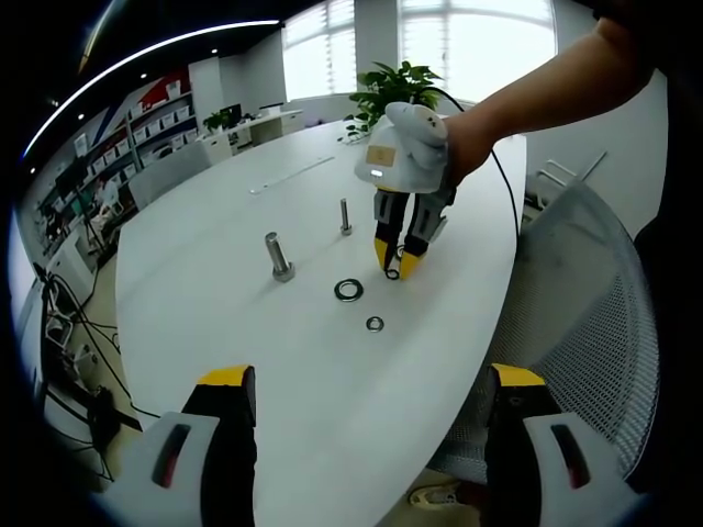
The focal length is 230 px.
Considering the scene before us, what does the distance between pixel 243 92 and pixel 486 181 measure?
5.222 meters

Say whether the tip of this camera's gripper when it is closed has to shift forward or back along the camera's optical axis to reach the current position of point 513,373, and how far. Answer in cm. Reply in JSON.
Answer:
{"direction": "back", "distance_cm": 2.9}

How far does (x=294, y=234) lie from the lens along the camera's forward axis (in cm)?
37.7

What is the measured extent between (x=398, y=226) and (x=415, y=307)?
0.321ft

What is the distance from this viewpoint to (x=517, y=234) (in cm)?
35.4

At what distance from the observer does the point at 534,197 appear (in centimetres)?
122.3

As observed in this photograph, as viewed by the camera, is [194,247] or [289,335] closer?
[289,335]

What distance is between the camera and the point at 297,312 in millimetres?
262

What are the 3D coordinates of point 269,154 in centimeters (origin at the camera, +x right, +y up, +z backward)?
(-38.4, 46.7, -80.6)

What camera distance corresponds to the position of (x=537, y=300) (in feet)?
0.793

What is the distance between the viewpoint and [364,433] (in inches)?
6.49

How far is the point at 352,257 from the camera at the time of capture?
328mm

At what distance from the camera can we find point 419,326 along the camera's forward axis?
244 mm

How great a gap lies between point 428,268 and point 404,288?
0.166 ft

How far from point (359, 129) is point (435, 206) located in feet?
2.826

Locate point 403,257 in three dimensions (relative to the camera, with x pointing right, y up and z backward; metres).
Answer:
(0.046, 0.013, -0.266)

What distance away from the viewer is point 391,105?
0.140m

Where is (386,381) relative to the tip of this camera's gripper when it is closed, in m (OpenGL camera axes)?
(0.017, -0.048, -0.085)

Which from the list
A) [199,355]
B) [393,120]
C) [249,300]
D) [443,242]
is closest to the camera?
[393,120]

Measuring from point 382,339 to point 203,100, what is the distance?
16.884 feet

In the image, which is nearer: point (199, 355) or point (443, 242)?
point (199, 355)

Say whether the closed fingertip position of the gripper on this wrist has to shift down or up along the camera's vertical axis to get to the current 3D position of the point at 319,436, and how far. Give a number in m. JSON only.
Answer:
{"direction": "down", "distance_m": 0.088}

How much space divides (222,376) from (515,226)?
463 millimetres

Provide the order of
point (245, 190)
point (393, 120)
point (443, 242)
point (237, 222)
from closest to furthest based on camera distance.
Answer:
point (393, 120) < point (443, 242) < point (237, 222) < point (245, 190)

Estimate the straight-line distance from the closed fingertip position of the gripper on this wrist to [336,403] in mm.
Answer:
99

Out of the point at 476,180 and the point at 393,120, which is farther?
the point at 476,180

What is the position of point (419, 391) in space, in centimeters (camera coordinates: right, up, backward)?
(5.1, -11.4, -19.1)
